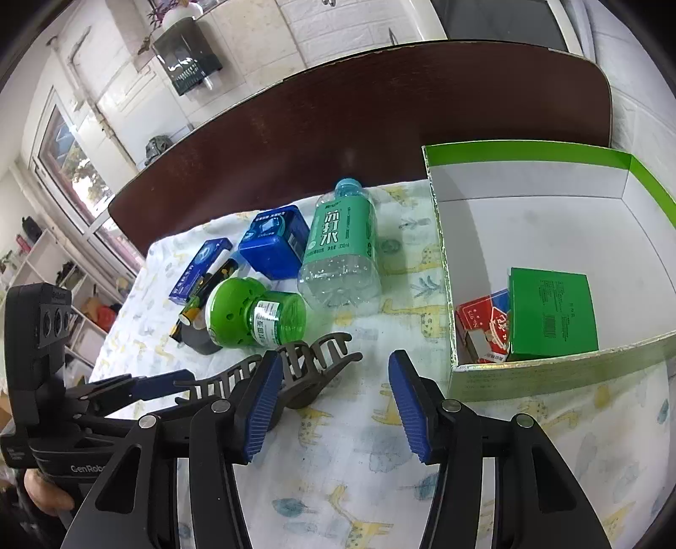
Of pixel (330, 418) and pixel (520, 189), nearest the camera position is pixel (330, 418).
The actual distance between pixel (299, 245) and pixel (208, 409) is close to 19.6 centimeters.
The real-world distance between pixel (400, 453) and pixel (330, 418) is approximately 5.4 centimeters.
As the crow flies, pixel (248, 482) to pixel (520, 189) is 36.4 centimeters.
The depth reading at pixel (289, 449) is 15.5 centimeters.
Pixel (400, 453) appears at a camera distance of 13.2 centimeters.
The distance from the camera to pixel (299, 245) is 24.9 centimeters.
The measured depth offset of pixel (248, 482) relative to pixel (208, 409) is 7.2 centimeters.
